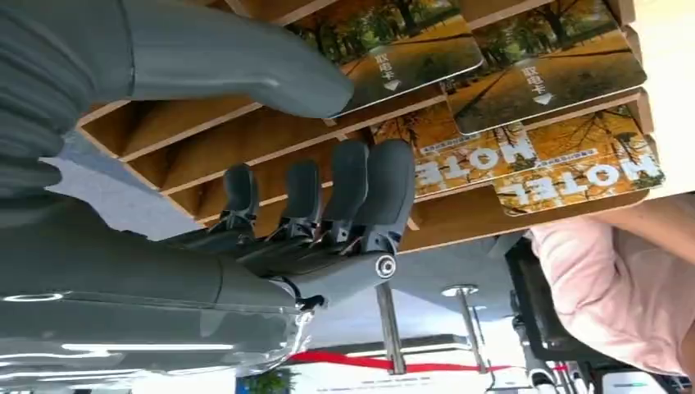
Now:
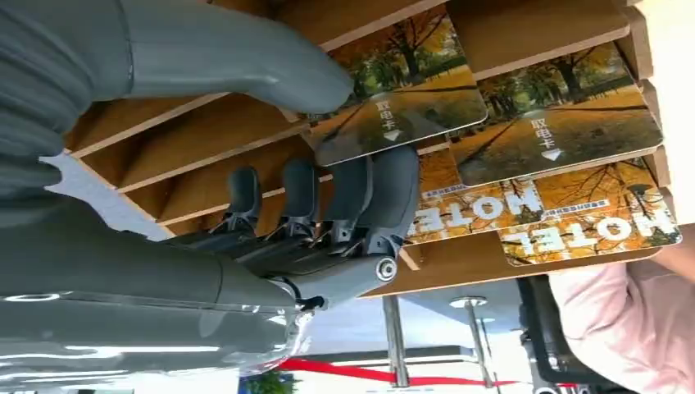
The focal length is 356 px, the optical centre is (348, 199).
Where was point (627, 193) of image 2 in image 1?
[614, 141]
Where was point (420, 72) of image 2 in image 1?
[415, 25]
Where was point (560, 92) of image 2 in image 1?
[549, 41]
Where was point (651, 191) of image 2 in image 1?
[636, 138]
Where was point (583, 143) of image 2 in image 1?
[572, 86]
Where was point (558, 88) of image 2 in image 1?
[547, 37]
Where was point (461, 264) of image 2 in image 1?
[458, 222]
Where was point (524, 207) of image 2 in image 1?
[518, 155]
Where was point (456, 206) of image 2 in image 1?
[454, 159]
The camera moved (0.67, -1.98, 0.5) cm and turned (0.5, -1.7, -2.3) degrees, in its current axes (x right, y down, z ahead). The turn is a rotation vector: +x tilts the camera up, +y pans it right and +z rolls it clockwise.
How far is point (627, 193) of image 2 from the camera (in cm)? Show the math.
Match in image 1: (614, 141)
Lens distortion: small
Corrected for the turn = (614, 141) rotated by (-0.5, 1.7, 2.3) degrees = (633, 154)
Parallax in y = 154 - 193 = -39 px
Pixels from centre = 154 - 199 = -45 px
Depth = (focal length * move down - pixels from centre * move ahead) / parallax = (356 * (-1.98) - (-45) * 0.5) / (-39) = (-704.88 - (-22.5)) / (-39) = -682.38 / (-39) = 17.5 cm
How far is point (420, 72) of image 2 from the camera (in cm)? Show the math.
Match in image 1: (415, 25)
Lens distortion: small
Corrected for the turn = (415, 25) rotated by (-0.5, 1.7, 2.3) degrees = (433, 31)
Parallax in y = 31 - 72 = -41 px
Pixels from centre = 31 - 199 = -168 px
Depth = (focal length * move down - pixels from centre * move ahead) / parallax = (356 * (-1.98) - (-168) * 0.5) / (-41) = (-704.88 - (-84)) / (-41) = -620.88 / (-41) = 15.1 cm
